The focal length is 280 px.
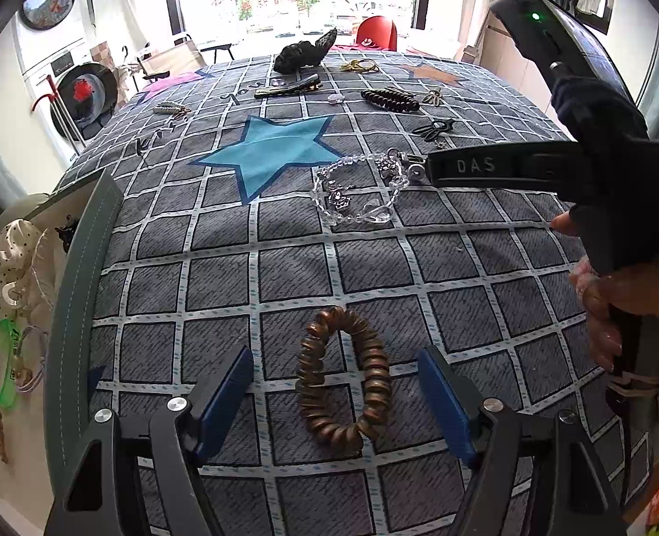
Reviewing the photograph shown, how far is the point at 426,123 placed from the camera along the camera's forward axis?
0.785 ft

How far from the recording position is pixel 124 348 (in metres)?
0.119

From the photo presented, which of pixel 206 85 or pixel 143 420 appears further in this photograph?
pixel 206 85

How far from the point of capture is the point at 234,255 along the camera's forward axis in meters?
0.152

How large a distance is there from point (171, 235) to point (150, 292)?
42 millimetres

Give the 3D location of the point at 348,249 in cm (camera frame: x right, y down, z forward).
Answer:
(1.1, -1.0, 15.3)

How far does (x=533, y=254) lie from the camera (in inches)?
5.98

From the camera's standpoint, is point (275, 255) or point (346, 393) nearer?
point (346, 393)

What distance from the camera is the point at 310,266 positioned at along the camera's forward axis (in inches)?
5.80

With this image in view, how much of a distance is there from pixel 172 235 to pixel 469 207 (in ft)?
0.660

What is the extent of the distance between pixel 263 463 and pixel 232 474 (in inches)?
0.62

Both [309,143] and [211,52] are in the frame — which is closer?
[309,143]

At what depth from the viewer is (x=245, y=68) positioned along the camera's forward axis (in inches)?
14.73

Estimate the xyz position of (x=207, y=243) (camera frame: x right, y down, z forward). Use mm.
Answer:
(-74, -15, 156)

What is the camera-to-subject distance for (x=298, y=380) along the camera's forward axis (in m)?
0.111

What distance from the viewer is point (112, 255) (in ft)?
0.510

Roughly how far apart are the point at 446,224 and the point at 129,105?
55.9 centimetres
